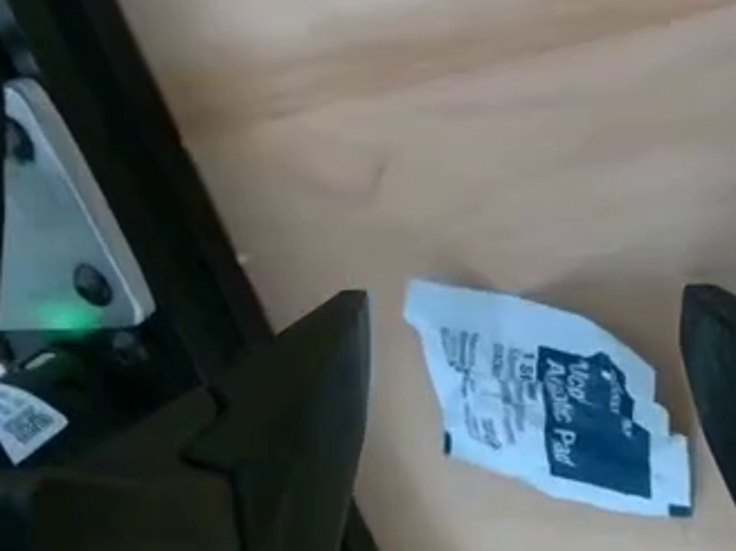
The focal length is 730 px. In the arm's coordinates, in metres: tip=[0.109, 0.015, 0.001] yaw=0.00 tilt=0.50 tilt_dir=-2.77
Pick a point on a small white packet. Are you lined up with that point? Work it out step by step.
Small white packet: pixel (554, 417)
Spot straight below the gripper: (552, 265)
Offset right in the picture: about 0.004 m
Offset up in the picture: about -0.030 m
Picture right, in the arm's axes = (cos(yaw), sin(yaw)) = (cos(0.00), sin(0.00)) = (1.000, 0.000)
Picture up, in the arm's axes = (-sin(yaw), cos(yaw)) = (0.000, 1.000)
Move = offset right * picture right + offset up * picture up = 0.004 * (1.000, 0.000) + (-0.030) * (0.000, 1.000) = (0.004, -0.030) m
New position = tip + move = (0.109, 0.015) + (0.004, -0.030) = (0.113, -0.015) m
Distance to move = sqrt(0.004^2 + (-0.030)^2) = 0.030 m
Lined up (within 0.02 m)? 0.030 >= 0.02, so no
